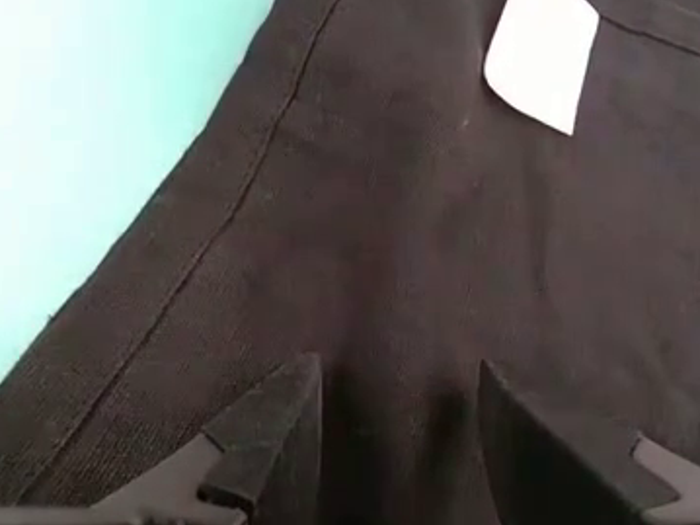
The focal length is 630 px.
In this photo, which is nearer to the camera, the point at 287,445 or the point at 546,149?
the point at 287,445

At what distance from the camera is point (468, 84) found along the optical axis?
152 millimetres

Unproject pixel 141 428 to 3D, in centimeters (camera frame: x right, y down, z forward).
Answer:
(-3.5, 2.8, 10.5)

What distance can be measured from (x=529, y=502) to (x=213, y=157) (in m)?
0.088

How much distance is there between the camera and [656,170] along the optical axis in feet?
0.520

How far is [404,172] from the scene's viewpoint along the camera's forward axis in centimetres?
13.8

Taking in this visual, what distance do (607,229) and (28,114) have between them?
0.433 ft

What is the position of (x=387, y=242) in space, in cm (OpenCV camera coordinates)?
(0.8, -0.4, 13.1)

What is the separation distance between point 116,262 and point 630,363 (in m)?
0.108

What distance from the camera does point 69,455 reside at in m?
0.100

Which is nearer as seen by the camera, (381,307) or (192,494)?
(192,494)

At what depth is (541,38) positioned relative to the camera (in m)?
0.166

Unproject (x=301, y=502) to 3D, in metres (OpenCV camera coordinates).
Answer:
(-0.007, 0.032, 0.084)

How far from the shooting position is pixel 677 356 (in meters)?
0.140

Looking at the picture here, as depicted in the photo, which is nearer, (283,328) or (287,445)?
(287,445)

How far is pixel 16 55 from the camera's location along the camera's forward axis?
14.0 centimetres

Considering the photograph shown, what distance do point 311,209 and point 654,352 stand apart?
81 millimetres

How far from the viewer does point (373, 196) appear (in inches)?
5.28

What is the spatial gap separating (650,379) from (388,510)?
0.215 feet

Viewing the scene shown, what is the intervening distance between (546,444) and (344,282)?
0.057 meters

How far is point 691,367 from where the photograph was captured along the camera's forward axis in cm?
13.9
